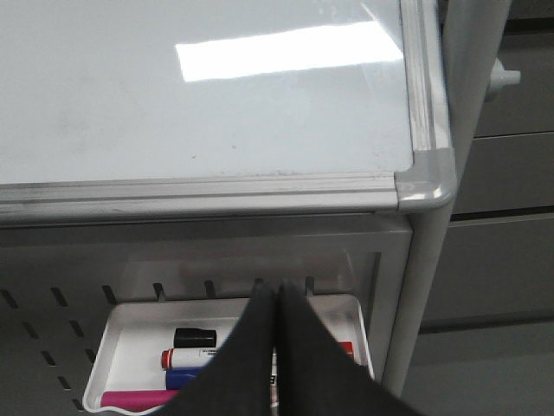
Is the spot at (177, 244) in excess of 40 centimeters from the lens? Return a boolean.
false

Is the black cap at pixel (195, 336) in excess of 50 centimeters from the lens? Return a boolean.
false

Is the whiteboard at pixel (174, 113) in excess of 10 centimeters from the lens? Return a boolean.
true

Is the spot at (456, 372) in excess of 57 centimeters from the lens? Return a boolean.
true

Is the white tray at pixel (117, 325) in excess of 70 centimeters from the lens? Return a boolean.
false

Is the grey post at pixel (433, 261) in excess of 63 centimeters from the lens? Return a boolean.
false

